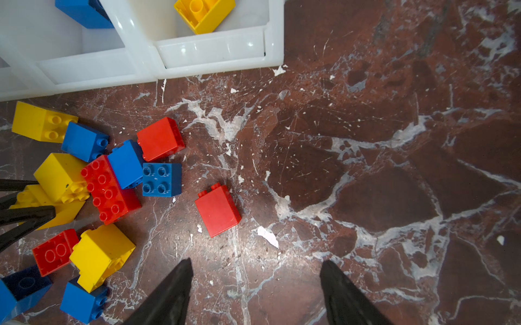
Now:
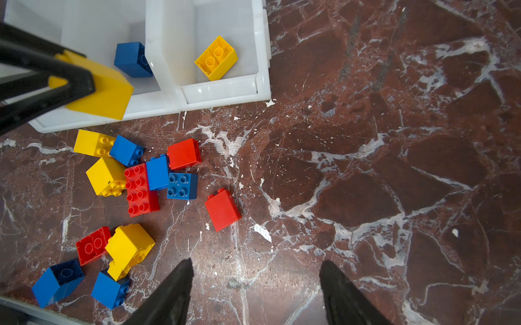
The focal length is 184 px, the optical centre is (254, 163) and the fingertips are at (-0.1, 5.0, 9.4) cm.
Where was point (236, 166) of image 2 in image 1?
[234, 154]
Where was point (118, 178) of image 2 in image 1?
[80, 179]
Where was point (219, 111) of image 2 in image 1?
[210, 80]
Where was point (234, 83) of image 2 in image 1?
[231, 40]
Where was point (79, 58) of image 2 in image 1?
out of view
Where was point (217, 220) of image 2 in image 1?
[211, 222]
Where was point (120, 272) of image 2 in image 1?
[94, 283]
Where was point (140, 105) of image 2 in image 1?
[100, 68]
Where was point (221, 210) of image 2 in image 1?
[217, 212]
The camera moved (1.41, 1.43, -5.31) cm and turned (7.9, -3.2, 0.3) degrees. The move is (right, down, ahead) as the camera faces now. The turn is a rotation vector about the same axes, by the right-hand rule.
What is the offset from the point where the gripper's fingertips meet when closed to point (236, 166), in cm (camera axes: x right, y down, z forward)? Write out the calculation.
Match in image 1: (234, 154)
Lens distortion: small, but non-square pixels can throw off triangulation
Depth by eye ≈ 24.7 cm
Right of the camera = (x - centre x) * depth / focal length = (236 - 254) * 24.7 / 184 = -2.4 cm
Down from the camera = (y - centre y) * depth / focal length = (166 - 163) * 24.7 / 184 = 0.4 cm
From the fingertips = (right, down, depth) - fingertips = (-2.4, 0.4, 24.7) - (-0.1, 5.0, 9.4) = (-2.3, -4.6, 15.3) cm
If I closed now, would that point be between the fingertips? no
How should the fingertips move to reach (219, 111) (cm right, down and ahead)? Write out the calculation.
Match in image 1: (210, 80)
Lens distortion: small
Corrected for the turn = (210, 80) rotated by (-7.9, 3.2, -0.3) degrees = (222, 110)
Parallax in x = 222 - 219 = 3 px, too small to triangulate
Depth by eye ≈ 26.2 cm
Right of the camera ≈ -5.1 cm
Down from the camera ≈ -6.9 cm
From the fingertips = (right, down, depth) - fingertips = (-5.1, -6.9, 26.2) - (-0.1, 5.0, 9.4) = (-5.0, -11.9, 16.8) cm
If I closed now, would that point be between the fingertips? no
